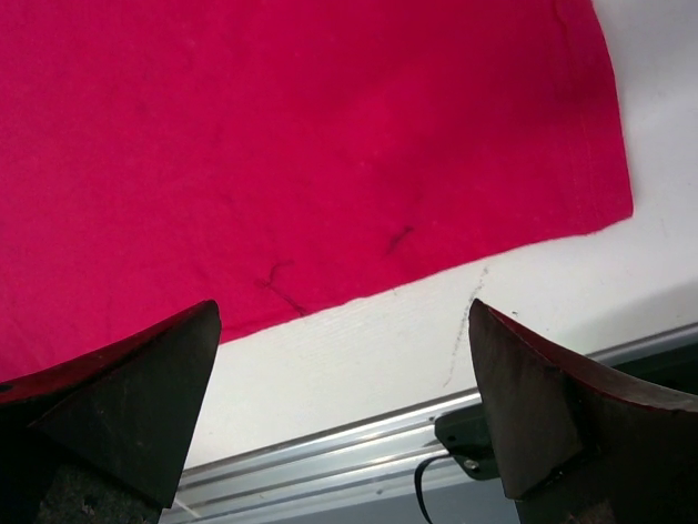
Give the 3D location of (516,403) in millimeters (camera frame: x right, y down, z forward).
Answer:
(40, 34, 104)

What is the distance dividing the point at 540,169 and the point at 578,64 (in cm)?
4.7

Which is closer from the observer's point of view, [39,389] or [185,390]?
[39,389]

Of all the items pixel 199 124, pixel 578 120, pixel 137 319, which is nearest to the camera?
pixel 578 120

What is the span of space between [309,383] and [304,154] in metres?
0.173

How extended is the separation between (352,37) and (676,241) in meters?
0.187

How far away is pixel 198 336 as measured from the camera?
0.132 metres

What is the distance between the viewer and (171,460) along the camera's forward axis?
0.114m

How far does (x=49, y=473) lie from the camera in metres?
0.070

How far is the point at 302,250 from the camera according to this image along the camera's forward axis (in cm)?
25.5

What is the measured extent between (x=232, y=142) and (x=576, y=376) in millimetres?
196

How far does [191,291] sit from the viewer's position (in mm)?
288

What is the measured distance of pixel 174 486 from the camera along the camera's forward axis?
11.7cm

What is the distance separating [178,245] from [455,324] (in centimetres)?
17.7

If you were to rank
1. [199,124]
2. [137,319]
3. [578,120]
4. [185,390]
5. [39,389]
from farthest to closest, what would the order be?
[137,319], [199,124], [578,120], [185,390], [39,389]

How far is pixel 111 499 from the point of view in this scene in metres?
0.088

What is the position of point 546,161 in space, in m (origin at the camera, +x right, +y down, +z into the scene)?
(0.093, -0.048, 0.203)

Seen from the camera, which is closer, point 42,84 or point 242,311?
point 42,84

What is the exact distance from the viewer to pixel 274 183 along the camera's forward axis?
0.770 ft

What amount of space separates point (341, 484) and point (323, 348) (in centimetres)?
16.4

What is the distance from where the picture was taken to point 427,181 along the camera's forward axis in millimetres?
219

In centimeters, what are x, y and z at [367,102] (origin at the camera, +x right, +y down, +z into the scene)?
(0.9, -7.5, 20.3)

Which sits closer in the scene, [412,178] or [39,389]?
[39,389]
